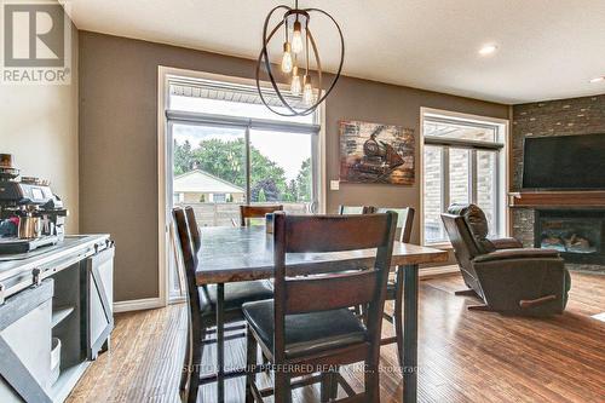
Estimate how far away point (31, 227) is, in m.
1.492
